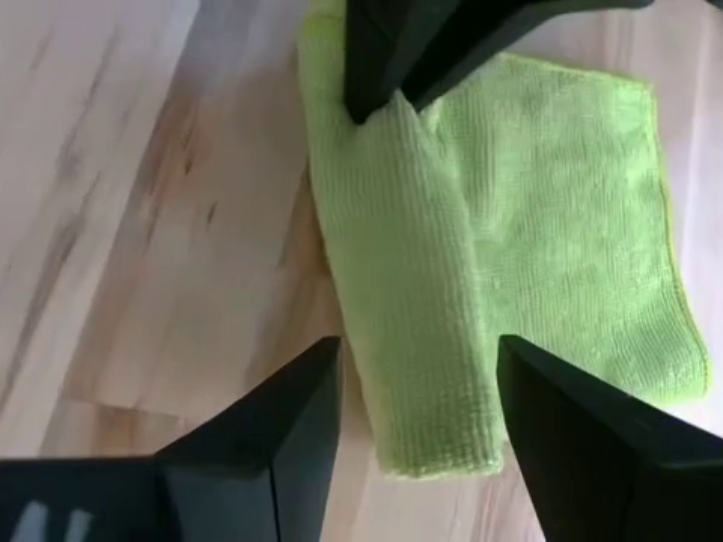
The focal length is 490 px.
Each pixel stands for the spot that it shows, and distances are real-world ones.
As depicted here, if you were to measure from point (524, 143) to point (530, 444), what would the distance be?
12.9cm

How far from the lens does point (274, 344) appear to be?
14.9 cm

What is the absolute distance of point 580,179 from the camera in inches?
7.58

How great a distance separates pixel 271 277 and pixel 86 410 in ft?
0.20

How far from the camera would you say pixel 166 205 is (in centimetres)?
14.1

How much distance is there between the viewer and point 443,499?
16.6 centimetres

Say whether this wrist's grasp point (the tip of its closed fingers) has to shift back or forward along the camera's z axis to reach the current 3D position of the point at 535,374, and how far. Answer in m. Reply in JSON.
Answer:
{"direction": "back", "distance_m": 0.025}

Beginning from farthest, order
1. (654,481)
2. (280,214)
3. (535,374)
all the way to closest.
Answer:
(280,214)
(535,374)
(654,481)

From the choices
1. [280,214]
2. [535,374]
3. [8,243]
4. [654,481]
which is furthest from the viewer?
[280,214]

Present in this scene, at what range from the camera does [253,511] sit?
0.05 meters

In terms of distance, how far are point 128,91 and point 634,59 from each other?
219 millimetres

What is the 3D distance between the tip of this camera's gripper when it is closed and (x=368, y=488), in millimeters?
70

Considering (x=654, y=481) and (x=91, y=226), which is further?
(x=91, y=226)

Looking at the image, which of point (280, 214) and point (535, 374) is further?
point (280, 214)

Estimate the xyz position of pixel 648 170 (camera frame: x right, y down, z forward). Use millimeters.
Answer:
(126, -44, 210)

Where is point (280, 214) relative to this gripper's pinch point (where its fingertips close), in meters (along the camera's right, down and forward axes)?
(-0.039, -0.037, 0.045)

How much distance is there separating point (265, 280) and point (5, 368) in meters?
0.07

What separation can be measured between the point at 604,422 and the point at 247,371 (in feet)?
0.34

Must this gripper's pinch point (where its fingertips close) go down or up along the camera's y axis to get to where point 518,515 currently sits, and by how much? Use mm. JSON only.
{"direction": "down", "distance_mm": 71}

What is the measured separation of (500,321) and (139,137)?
12.8 centimetres

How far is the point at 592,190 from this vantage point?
0.19 m

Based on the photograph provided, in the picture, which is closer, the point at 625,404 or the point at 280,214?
the point at 625,404

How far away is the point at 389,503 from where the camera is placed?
158 mm

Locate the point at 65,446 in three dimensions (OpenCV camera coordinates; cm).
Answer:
(-7.5, 4.4, 12.5)

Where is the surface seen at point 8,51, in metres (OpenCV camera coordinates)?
(-0.093, -0.058, 0.130)

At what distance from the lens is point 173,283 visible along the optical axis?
0.459ft

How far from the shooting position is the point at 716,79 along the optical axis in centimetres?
25.4
